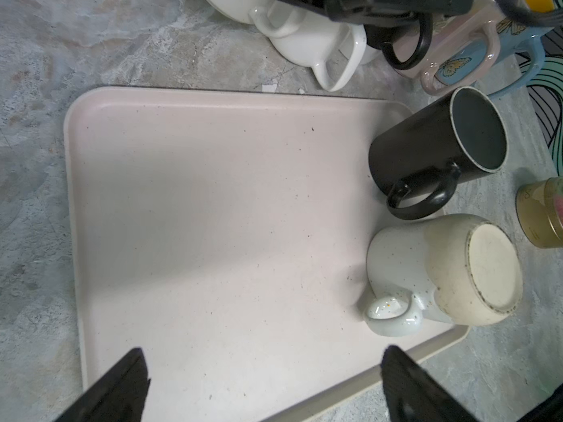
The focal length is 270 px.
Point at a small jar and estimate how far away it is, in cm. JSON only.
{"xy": [549, 202], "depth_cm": 38.2}
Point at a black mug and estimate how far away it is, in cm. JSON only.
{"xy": [447, 147], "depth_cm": 23.6}
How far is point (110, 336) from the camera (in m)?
0.187
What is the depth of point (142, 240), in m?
0.208
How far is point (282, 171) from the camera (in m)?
0.269
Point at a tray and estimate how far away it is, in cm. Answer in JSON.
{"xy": [229, 212], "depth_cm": 23.9}
